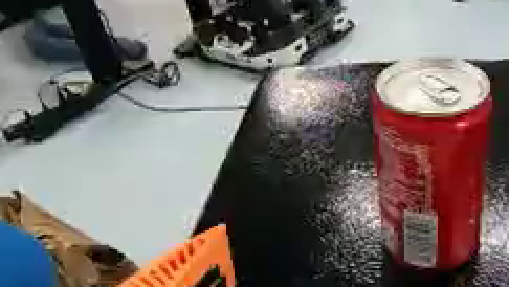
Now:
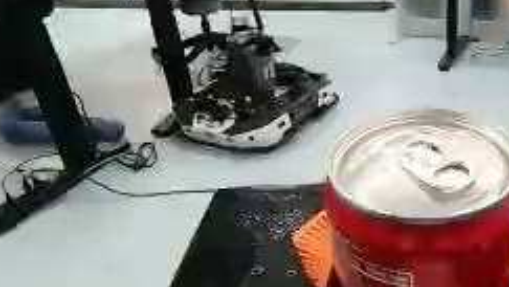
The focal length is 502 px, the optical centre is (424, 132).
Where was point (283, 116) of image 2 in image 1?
[300, 40]
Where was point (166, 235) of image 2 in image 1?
[195, 145]
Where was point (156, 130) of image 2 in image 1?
[177, 51]
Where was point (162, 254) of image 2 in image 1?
[190, 163]
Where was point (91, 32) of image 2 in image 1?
out of view
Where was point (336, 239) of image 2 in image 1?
moved
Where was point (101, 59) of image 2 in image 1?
out of view
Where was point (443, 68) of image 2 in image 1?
out of view
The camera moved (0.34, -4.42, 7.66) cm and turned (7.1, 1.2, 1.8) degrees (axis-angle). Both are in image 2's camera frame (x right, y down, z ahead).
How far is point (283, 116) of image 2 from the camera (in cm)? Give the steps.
In image 1: (300, 40)
Lens distortion: small
Corrected for the turn = (300, 40) rotated by (-7.1, -1.2, -1.8) degrees = (289, 107)
Parallax in y = 107 - 116 = -9 px, too small to triangulate
Estimated depth: about 208.3 cm
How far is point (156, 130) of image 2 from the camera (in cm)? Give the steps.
In image 1: (177, 51)
Lens distortion: small
Corrected for the turn = (177, 51) rotated by (-7.1, -1.2, -1.8) degrees = (165, 121)
Parallax in x = 165 - 156 = 9 px, too small to triangulate
Estimated depth: about 219.8 cm
